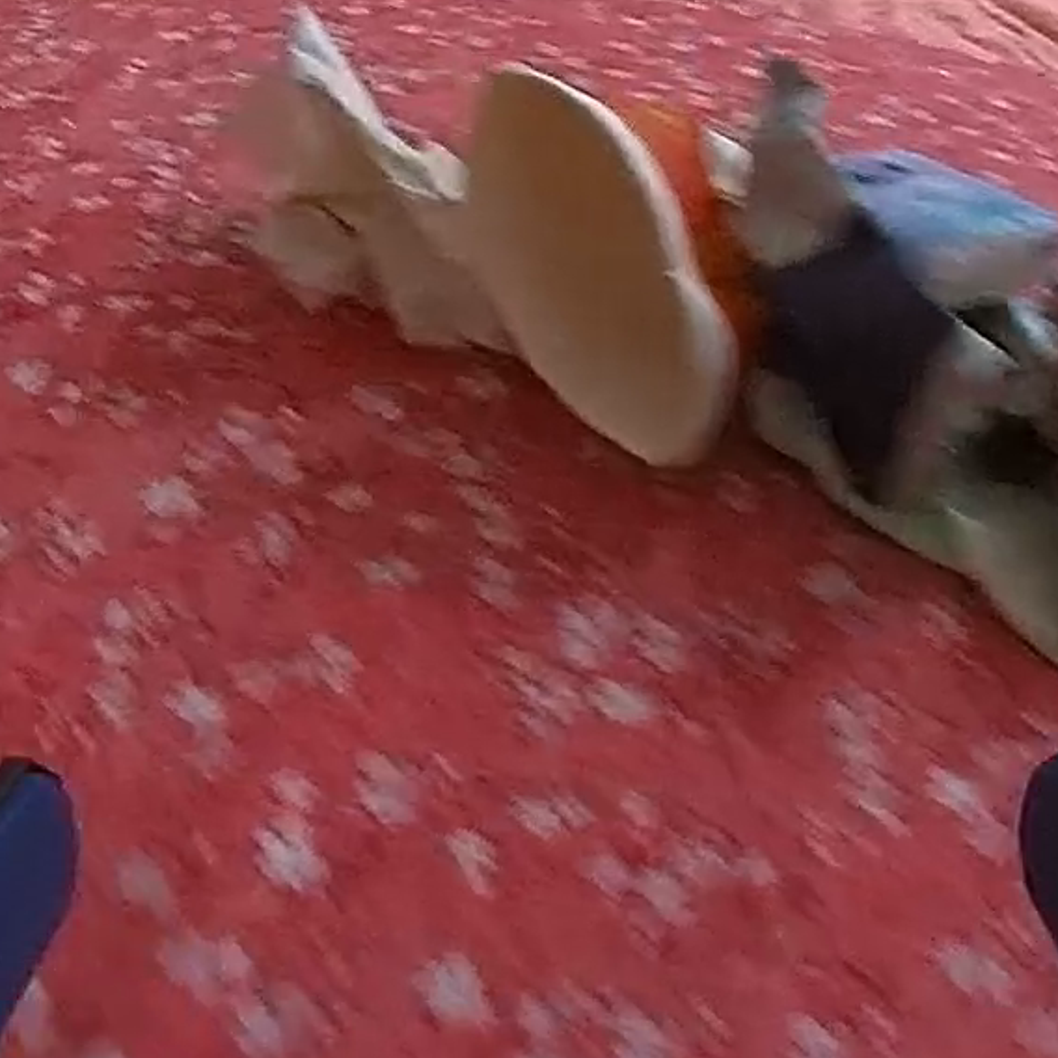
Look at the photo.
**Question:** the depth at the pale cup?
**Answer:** It's roughly 24.6 centimetres from the lens.

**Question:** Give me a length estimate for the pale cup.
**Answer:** 9.8 centimetres.

